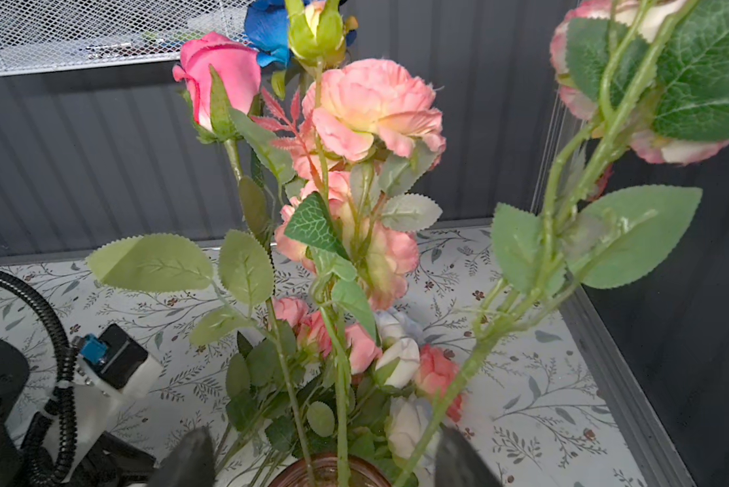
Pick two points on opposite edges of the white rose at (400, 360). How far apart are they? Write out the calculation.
Actual size: about 6.0 cm
Endpoints: (383, 385), (415, 341)
Size in the image = sqrt((415 - 383)^2 + (385 - 341)^2) = 54 px
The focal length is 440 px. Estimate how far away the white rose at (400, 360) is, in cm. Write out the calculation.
Depth = focal length * actual size / size in the image = 440 * 6.0 / 54 = 48.9 cm
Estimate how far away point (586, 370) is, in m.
0.54
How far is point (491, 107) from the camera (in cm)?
66.7
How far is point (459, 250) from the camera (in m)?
0.71
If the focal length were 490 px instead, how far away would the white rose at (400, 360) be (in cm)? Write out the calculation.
Depth = focal length * actual size / size in the image = 490 * 6.0 / 54 = 54.4 cm
